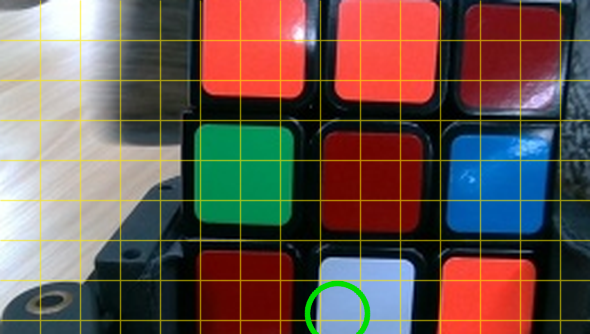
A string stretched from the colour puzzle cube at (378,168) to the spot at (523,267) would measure 3 centimetres.
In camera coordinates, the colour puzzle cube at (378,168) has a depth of 8 centimetres.
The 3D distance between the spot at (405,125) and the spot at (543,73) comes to 2 centimetres.
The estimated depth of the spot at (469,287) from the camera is 8 centimetres.
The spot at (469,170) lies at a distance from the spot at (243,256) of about 4 centimetres.
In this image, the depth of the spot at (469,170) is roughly 8 centimetres.
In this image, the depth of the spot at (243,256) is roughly 8 centimetres.
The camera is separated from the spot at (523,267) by 8 centimetres.
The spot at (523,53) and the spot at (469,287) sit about 4 centimetres from each other.
